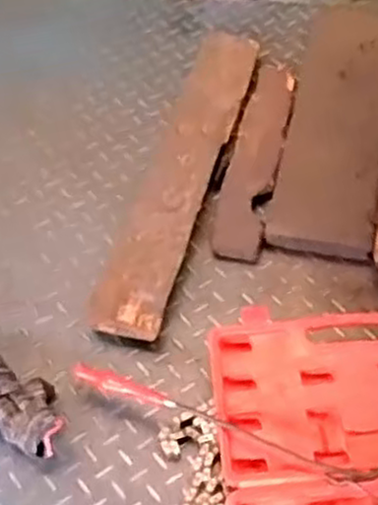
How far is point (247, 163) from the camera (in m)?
1.086
